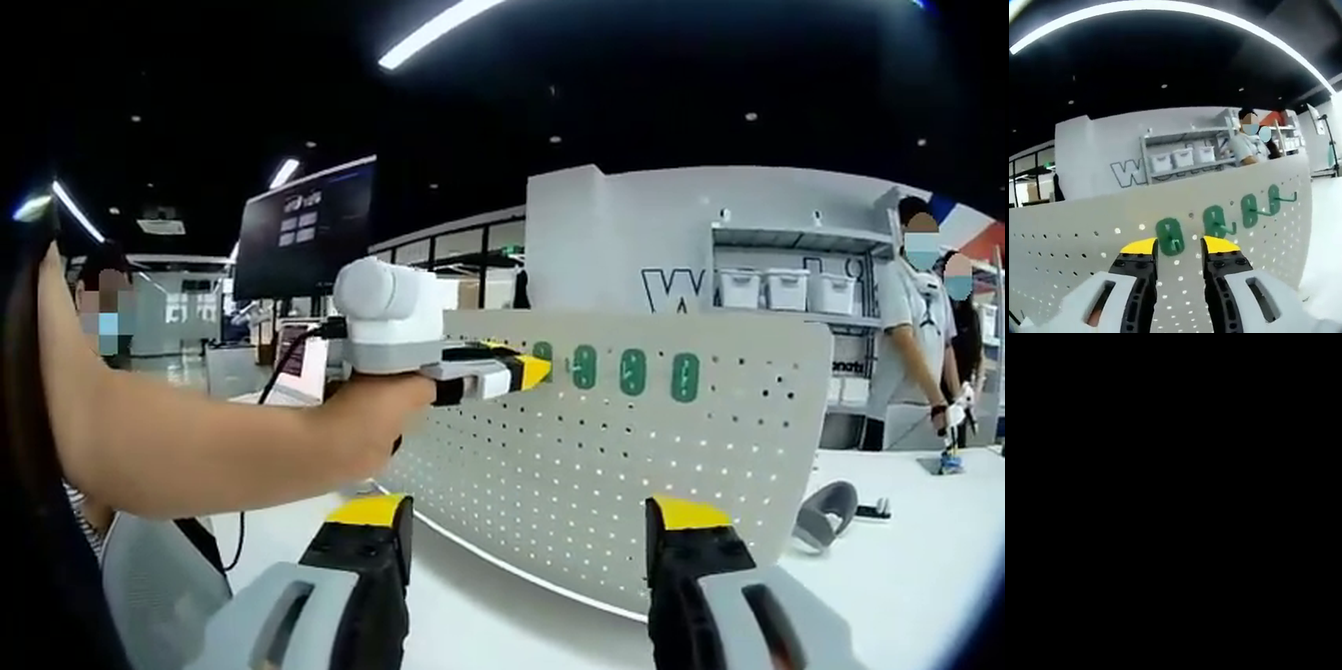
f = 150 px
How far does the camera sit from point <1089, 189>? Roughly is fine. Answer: 2.2 meters
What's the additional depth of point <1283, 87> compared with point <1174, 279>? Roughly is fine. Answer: 2.4 meters
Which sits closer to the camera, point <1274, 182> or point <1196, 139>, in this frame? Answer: Point <1274, 182>
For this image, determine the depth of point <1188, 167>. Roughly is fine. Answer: 2.1 meters
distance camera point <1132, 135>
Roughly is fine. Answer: 2.6 meters
